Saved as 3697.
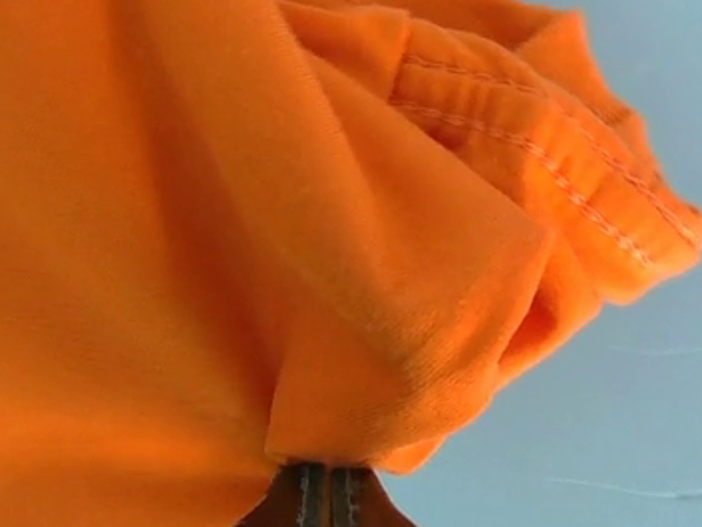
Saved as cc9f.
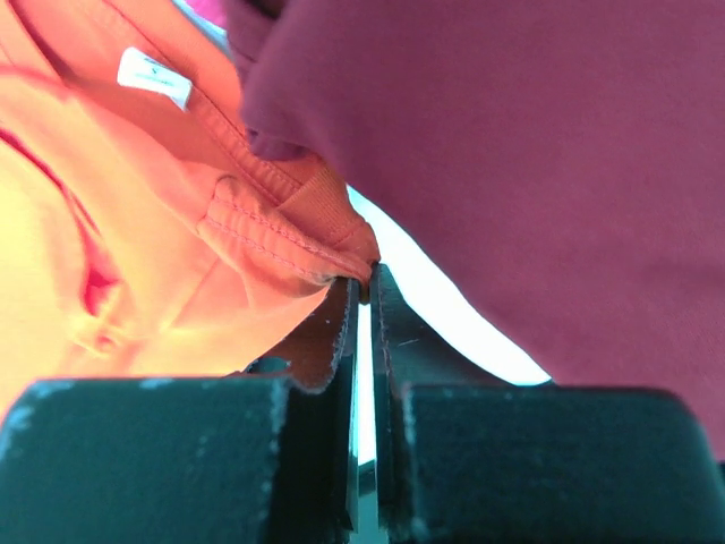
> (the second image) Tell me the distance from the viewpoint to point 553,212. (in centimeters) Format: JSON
{"estimate_cm": 15.4}
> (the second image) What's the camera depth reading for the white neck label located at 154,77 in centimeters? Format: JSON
{"estimate_cm": 14.0}
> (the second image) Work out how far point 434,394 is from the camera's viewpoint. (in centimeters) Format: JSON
{"estimate_cm": 3.4}
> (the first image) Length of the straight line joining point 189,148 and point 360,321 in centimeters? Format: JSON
{"estimate_cm": 5.2}
